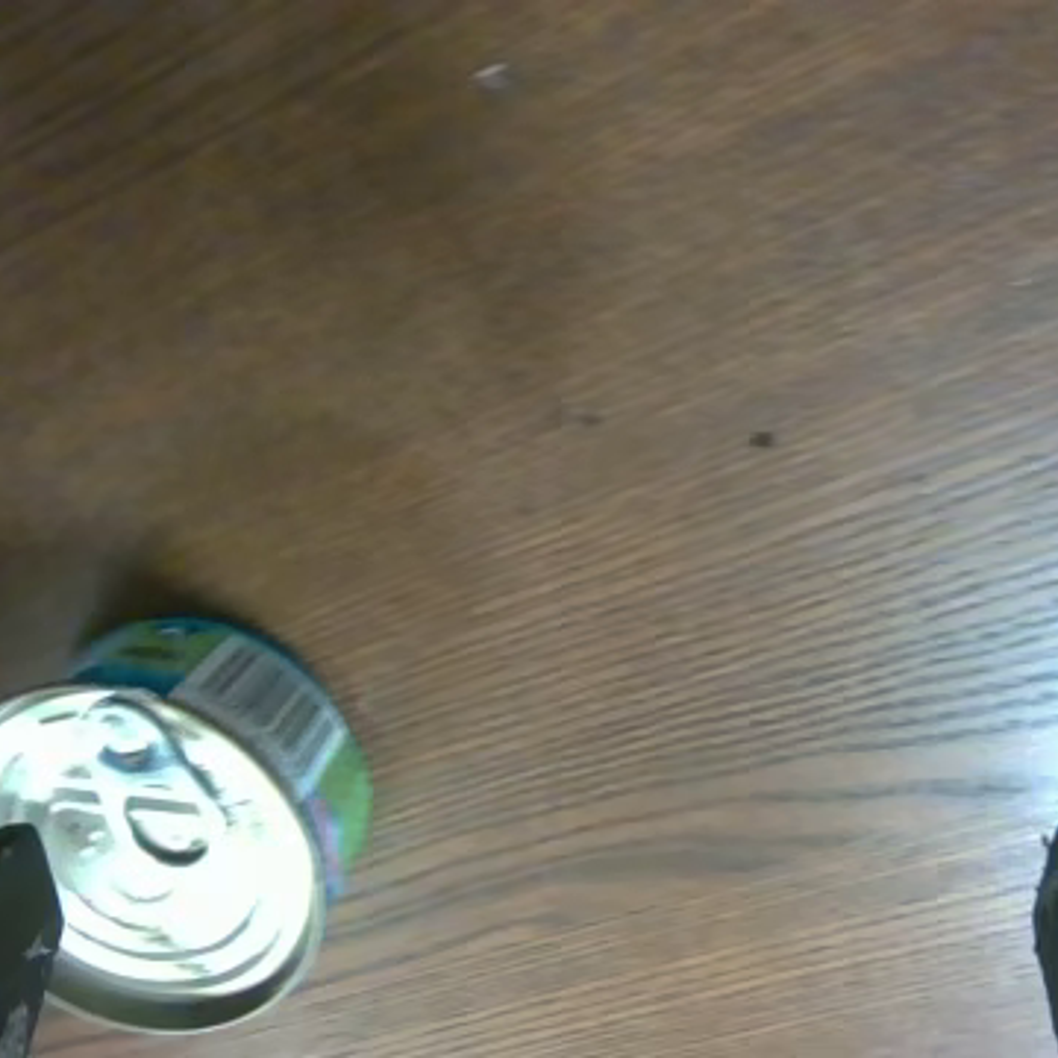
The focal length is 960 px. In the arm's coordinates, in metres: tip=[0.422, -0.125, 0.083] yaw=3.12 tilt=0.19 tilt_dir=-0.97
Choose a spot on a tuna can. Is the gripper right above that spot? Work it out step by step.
Tuna can: at (180, 762)
Spot straight below the gripper: (609, 582)
Gap right in the image ~ -0.072 m
Gap up in the image ~ -0.027 m
Image right, in the arm's axes = (cos(yaw), sin(yaw)) = (cos(3.12), sin(3.12)) = (-1.000, 0.022)
Image up, in the arm's axes = (-sin(yaw), cos(yaw)) = (-0.022, -1.000)
Move = gap right * image right + gap up * image up = -0.072 * (-1.000, 0.022) + (-0.027) * (-0.022, -1.000) = (0.073, 0.025) m
New position = tip + move = (0.422, -0.125) + (0.073, 0.025) = (0.495, -0.100) m
Distance to move = sqrt(0.073**2 + 0.025**2) = 0.077 m
Lined up (within 0.02 m)? 0.077 >= 0.02, so no
